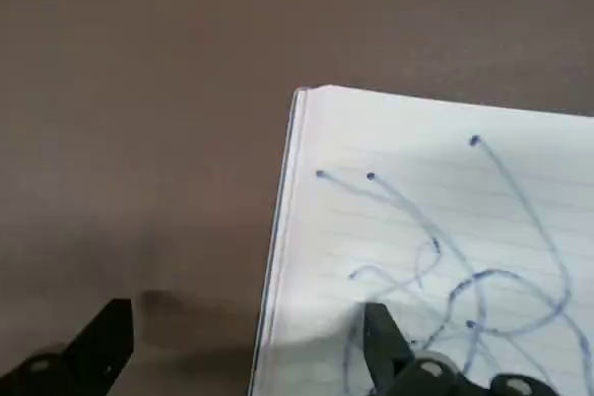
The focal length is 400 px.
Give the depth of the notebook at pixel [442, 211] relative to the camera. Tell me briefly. About 0.143 m from the camera.
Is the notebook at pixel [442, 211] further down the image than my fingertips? No.
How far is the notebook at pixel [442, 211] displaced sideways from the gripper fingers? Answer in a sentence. I'd say 0.071 m right.
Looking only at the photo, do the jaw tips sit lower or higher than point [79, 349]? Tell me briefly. In the photo, the jaw tips appear higher than point [79, 349].
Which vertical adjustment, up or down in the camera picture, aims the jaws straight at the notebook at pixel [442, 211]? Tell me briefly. Needs to go up.
